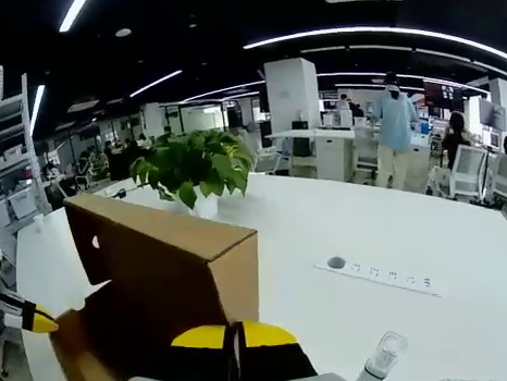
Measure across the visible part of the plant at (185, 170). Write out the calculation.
Physical size ≈ 37.9 cm
Endpoints: (132, 178), (250, 162)
Size in the image = √((250 − 132)² + (178 − 162)²) = 119 px
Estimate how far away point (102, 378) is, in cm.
25.0
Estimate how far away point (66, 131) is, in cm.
452.2
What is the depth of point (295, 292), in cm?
39.8
